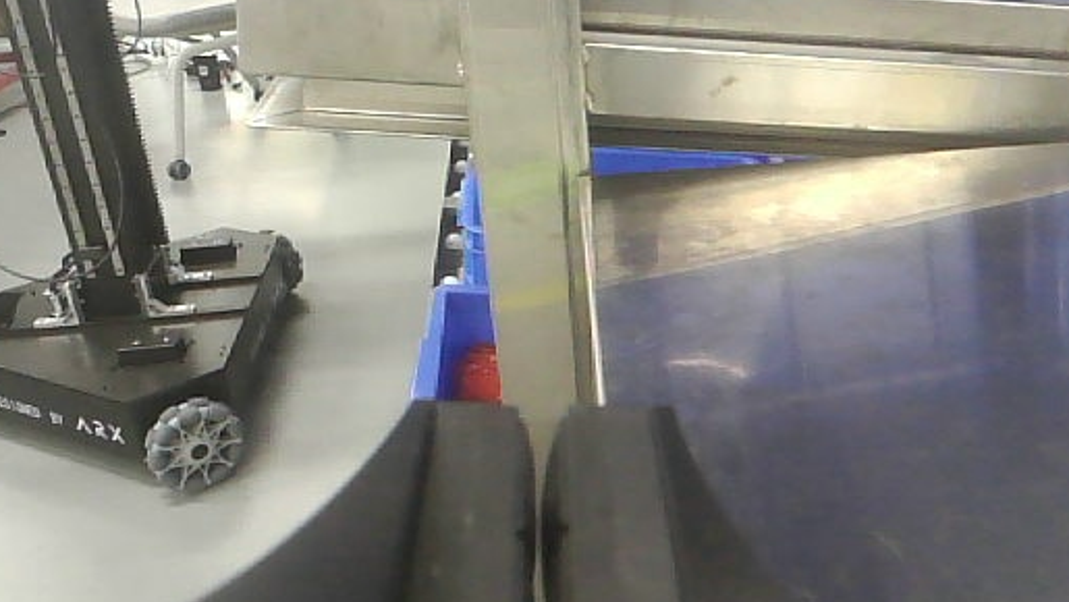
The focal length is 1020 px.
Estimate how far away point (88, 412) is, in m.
1.617
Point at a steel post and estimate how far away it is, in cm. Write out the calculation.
Pixel: (519, 94)
Opposite edges: (470, 121), (586, 114)
Size in the image = √((586 - 470)² + (121 - 114)²) = 116 px
Actual size ≈ 6.3 cm
Depth = focal length · actual size / size in the image = 1020 · 6.3 / 116 = 55.4 cm
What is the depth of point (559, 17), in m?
0.533
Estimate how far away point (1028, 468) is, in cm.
31.4
